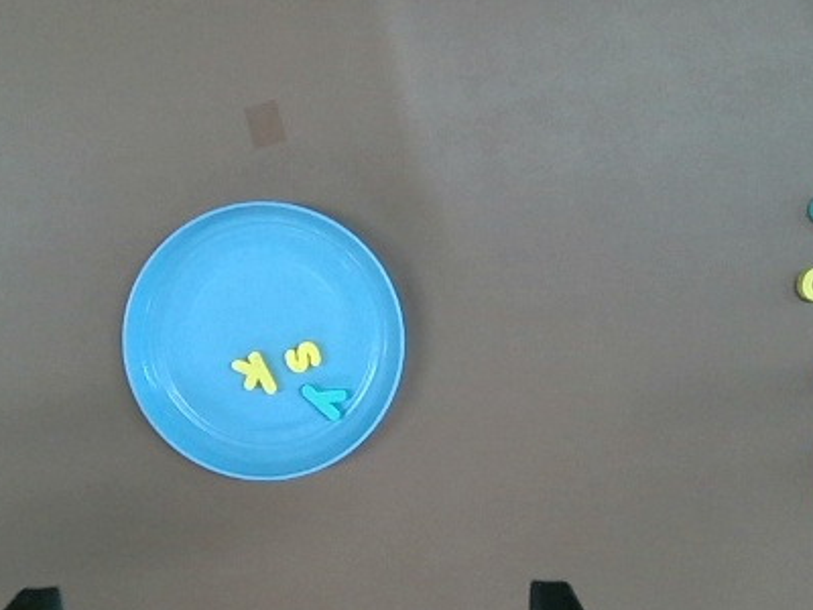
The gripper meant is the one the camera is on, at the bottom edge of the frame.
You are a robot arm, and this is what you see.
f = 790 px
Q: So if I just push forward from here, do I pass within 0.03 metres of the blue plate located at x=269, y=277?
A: Nope
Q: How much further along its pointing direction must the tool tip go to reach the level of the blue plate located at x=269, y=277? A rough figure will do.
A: Around 16 inches to go.
